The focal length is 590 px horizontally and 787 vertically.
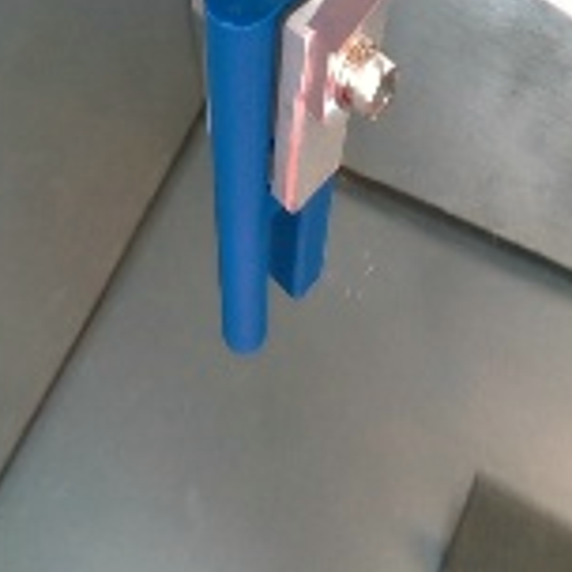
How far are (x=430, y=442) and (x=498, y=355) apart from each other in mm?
56

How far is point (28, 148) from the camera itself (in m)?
0.298

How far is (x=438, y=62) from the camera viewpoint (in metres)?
0.343

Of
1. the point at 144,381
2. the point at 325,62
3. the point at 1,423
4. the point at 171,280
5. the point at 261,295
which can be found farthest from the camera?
the point at 171,280

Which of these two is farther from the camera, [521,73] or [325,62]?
[521,73]

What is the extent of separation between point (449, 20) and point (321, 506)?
21.3 cm

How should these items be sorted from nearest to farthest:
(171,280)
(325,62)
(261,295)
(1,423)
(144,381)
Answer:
(325,62) → (261,295) → (1,423) → (144,381) → (171,280)

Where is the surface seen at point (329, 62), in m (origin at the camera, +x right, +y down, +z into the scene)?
(0.008, -0.032, 0.111)

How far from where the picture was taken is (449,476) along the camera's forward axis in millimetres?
304

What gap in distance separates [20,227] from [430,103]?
0.235 m

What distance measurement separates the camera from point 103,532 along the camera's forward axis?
285 millimetres

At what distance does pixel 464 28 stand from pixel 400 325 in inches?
5.14

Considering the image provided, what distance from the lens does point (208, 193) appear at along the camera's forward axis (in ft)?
1.203

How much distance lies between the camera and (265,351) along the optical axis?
32.6cm

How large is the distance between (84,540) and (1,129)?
6.32 inches

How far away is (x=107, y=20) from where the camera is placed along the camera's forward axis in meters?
0.333

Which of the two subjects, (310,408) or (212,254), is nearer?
(310,408)

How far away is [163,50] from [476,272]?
0.702 ft

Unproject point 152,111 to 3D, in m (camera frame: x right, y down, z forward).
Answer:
(-0.082, -0.081, 0.355)

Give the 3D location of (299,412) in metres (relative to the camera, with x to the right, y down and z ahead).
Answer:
(0.006, 0.049, 0.313)

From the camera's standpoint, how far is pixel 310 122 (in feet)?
0.403

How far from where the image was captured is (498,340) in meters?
0.334
